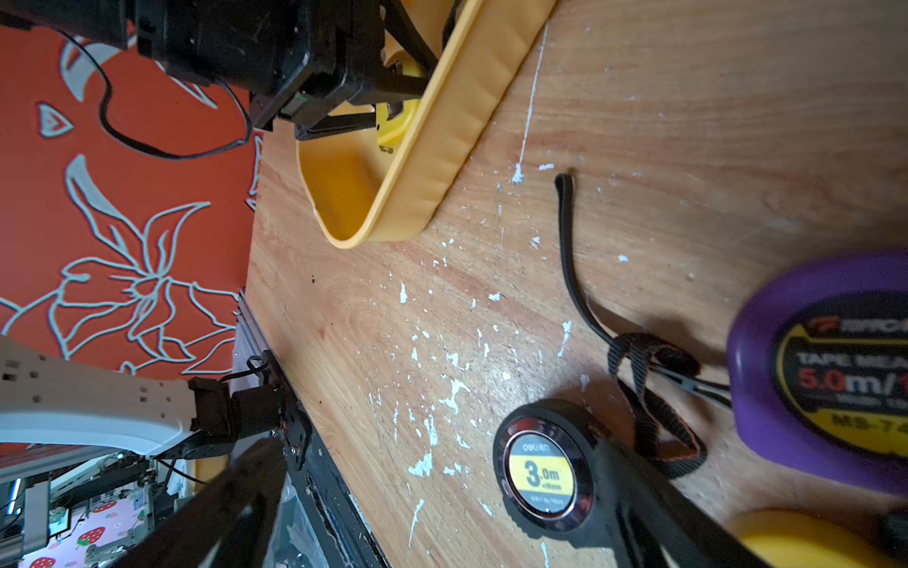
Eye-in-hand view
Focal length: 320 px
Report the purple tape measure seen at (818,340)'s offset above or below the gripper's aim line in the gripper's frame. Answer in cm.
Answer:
Up by 3 centimeters.
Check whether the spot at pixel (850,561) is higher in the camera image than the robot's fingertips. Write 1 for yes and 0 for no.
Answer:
0.
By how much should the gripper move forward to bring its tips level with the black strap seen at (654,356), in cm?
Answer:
~5 centimeters.
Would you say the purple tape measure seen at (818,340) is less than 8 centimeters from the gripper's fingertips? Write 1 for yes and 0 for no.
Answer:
0
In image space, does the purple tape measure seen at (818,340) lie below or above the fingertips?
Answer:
Above.
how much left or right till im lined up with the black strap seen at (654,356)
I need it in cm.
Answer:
Right by 9 centimeters.
